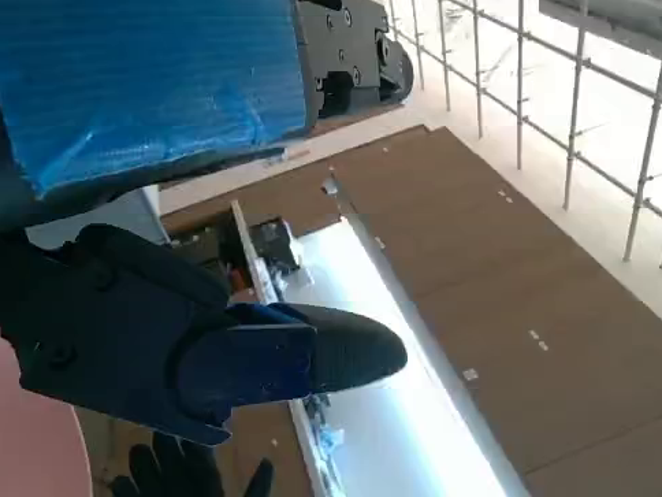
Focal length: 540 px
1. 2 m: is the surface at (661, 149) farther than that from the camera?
Yes.
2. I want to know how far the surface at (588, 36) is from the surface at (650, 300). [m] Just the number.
1.47
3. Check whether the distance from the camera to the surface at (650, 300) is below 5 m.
Yes.
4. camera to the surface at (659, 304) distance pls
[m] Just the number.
2.60
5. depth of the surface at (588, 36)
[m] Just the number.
2.96
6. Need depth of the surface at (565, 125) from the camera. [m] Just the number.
3.30
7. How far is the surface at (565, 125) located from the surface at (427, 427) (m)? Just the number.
2.07
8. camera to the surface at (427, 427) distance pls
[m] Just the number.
2.36
